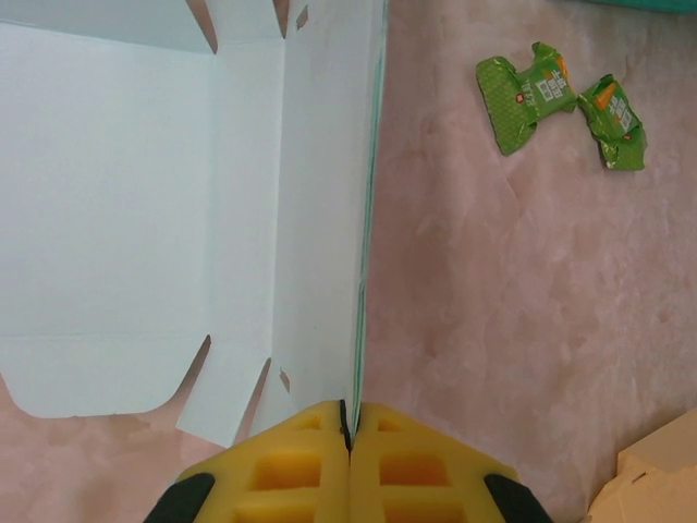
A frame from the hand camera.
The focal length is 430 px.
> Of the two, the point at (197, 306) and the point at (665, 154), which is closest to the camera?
point at (197, 306)
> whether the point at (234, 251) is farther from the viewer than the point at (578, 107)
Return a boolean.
false
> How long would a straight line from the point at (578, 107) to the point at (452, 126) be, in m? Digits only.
0.131
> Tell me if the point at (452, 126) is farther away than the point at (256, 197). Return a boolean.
true
